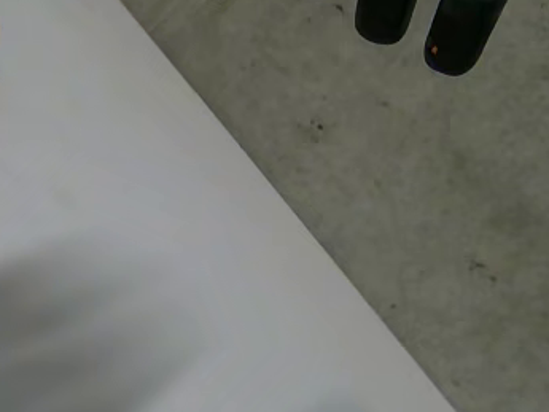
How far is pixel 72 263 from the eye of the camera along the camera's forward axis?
0.999ft

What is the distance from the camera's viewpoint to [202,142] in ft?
1.912

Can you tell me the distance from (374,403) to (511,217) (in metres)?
0.234

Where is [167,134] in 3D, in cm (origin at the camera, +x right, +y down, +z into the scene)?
(-9.1, -6.1, 52.5)

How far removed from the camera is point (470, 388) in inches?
25.34

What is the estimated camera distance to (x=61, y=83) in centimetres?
42.8

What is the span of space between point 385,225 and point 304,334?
0.686 feet

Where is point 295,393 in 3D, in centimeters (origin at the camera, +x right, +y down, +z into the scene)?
(1.2, 11.8, 39.9)

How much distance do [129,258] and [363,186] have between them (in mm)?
346

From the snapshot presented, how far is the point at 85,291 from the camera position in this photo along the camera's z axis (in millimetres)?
298

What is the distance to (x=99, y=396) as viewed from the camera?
0.260m

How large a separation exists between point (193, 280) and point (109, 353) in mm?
113

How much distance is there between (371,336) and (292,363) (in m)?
0.190

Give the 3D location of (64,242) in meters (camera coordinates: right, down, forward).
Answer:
(-0.107, 0.019, 0.311)

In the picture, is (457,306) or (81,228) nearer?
(81,228)

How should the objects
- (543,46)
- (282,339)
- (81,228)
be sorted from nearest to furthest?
1. (81,228)
2. (282,339)
3. (543,46)

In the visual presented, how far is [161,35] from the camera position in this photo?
689 mm

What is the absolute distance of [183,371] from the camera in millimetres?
320

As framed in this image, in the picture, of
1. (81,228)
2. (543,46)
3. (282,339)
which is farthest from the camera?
(543,46)

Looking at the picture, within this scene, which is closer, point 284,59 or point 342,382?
point 342,382

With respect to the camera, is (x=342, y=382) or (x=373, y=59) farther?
(x=373, y=59)

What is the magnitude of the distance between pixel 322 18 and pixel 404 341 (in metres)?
0.335

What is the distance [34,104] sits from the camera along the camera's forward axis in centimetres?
37.8
